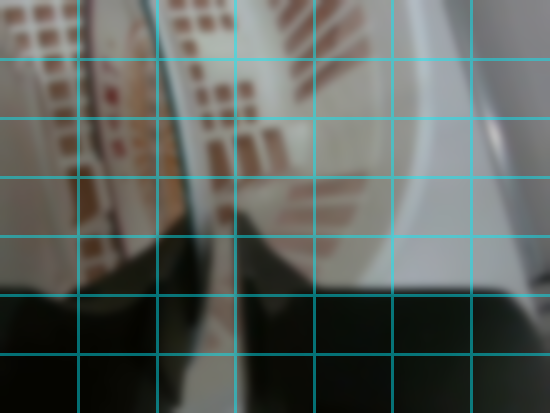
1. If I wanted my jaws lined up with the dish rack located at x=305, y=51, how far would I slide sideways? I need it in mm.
Right by 62 millimetres.
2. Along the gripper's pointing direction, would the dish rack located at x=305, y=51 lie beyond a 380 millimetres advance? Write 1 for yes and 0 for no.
0
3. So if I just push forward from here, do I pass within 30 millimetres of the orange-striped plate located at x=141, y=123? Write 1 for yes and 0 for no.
0
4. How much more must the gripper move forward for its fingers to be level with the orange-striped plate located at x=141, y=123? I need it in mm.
77 millimetres.
